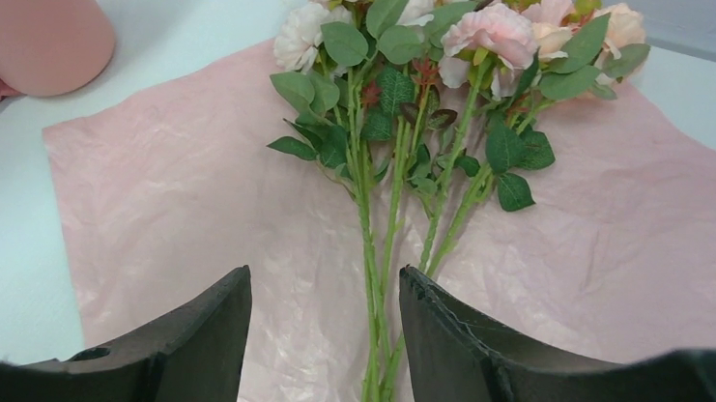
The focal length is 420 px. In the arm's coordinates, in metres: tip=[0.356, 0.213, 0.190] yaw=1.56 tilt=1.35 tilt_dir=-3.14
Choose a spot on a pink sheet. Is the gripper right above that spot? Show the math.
Pink sheet: at (602, 270)
Spot straight below the gripper: (340, 355)
Offset right in the picture: about 0.194 m
Offset up in the picture: about 0.056 m
Picture right, in the arm's axes = (cos(yaw), sin(yaw)) = (cos(1.56), sin(1.56)) = (0.011, 1.000)
Picture up, in the arm's axes = (-sin(yaw), cos(yaw)) = (-1.000, 0.011)
Move = offset right * picture right + offset up * picture up = 0.194 * (0.011, 1.000) + 0.056 * (-1.000, 0.011) = (-0.054, 0.195) m
New position = tip + move = (0.356, 0.213) + (-0.054, 0.195) = (0.302, 0.408) m
Length of the move = sqrt((-0.054)^2 + 0.195^2) = 0.202 m
Lined up (within 0.02 m)? 0.202 >= 0.02, so no
